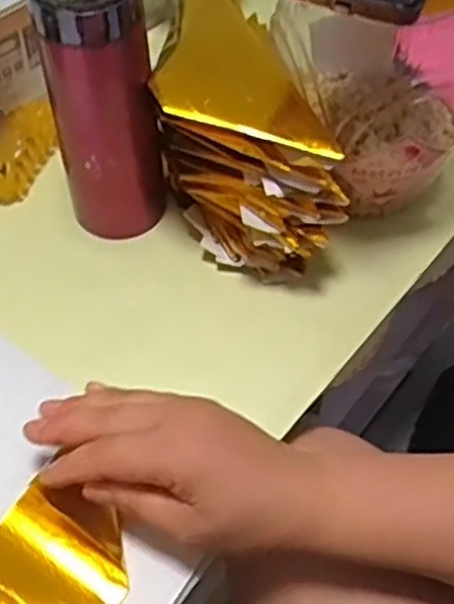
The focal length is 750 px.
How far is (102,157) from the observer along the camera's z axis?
0.481 meters

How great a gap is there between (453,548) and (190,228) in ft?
0.899

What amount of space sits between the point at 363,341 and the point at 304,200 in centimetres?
11.6

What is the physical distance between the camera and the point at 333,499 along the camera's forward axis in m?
0.375

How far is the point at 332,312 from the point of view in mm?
514

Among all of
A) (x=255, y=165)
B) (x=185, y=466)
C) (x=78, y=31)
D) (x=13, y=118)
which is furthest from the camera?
(x=13, y=118)

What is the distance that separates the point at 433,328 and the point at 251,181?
508 mm

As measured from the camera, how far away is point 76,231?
1.799 ft

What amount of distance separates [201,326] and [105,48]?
0.637 feet

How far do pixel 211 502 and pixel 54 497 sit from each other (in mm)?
88

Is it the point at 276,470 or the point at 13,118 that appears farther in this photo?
the point at 13,118

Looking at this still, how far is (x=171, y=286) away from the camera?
52.8 cm

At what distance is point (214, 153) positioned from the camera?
0.481m

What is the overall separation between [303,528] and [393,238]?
0.257m

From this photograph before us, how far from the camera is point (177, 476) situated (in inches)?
14.29

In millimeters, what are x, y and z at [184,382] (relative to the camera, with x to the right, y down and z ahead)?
(-29, 55, 514)

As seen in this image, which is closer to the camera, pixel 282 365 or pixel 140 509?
pixel 140 509

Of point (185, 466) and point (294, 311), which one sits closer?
point (185, 466)

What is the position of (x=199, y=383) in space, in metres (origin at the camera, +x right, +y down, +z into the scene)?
(-0.019, 0.056, 0.513)

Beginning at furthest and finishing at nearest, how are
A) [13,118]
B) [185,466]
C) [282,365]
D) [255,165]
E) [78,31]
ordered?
[13,118], [282,365], [255,165], [78,31], [185,466]

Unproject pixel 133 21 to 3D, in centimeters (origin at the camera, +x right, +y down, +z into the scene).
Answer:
(-5.4, -16.2, 43.1)

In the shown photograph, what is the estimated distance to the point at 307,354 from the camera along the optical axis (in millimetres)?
508

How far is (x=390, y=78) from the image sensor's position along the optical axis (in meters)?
0.555
